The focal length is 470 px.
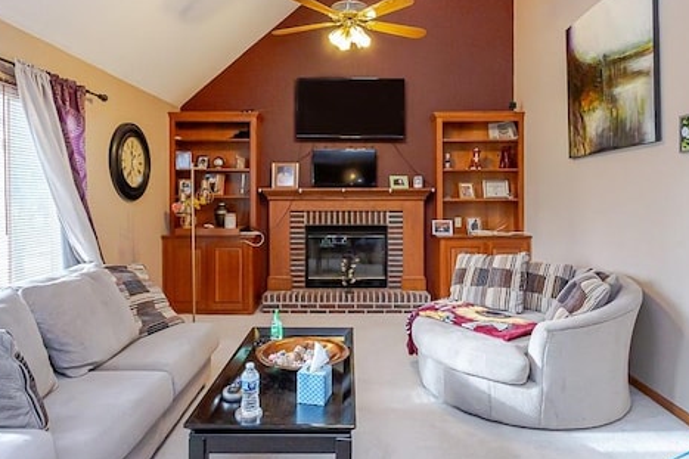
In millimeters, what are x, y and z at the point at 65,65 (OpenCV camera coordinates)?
(-2118, -1250, 3576)

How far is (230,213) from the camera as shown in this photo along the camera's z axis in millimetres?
5909

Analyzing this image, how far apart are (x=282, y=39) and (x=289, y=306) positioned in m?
3.29

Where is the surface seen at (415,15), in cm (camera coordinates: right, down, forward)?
(89, -270, 578)

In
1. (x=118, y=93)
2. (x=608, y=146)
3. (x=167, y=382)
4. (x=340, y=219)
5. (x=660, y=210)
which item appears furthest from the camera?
(x=340, y=219)

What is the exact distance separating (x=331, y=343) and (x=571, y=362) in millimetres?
1354

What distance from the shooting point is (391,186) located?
19.0ft

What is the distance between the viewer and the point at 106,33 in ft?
12.2

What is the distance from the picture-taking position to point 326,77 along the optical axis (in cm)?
585

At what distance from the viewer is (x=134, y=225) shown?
4733 mm

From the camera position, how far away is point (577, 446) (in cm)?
256

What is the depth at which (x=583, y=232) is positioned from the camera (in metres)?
4.11

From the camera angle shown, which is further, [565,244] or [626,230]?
[565,244]

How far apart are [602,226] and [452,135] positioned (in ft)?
8.33

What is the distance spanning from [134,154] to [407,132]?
10.4 feet

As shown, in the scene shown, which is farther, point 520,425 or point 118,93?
point 118,93

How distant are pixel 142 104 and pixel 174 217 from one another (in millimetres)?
1359

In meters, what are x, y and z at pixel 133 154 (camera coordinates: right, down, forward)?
(-2.06, -0.74, 4.64)

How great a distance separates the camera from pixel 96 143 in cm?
402

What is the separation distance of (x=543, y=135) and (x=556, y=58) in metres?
0.81

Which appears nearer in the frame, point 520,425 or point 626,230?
point 520,425

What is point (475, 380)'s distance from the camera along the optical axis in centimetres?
288

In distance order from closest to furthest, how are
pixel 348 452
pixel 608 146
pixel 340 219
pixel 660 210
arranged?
1. pixel 348 452
2. pixel 660 210
3. pixel 608 146
4. pixel 340 219
